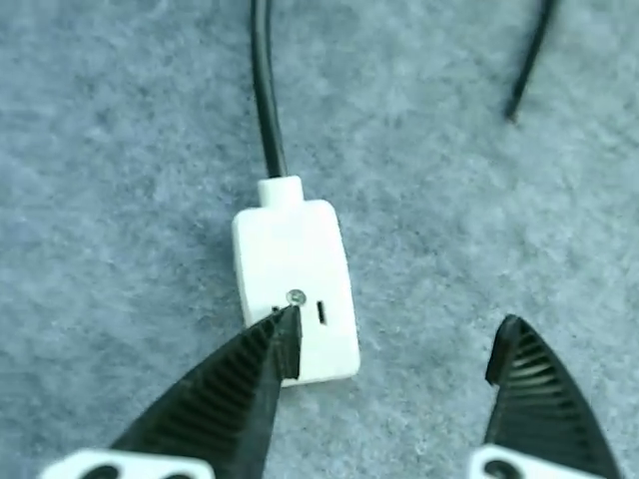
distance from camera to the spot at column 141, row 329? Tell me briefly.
Somewhere near 0.155 m.
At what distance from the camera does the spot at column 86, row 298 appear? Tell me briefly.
About 0.152 m from the camera.
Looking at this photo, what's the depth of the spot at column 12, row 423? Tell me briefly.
Depth: 0.154 m.
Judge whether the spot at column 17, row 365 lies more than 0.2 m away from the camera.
No
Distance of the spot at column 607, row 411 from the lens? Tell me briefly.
It's 0.175 m away.
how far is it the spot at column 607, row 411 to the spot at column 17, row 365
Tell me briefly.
Best guess: 0.216 m.
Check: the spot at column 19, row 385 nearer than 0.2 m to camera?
Yes
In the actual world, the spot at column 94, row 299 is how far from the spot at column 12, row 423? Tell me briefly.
0.053 m or so.
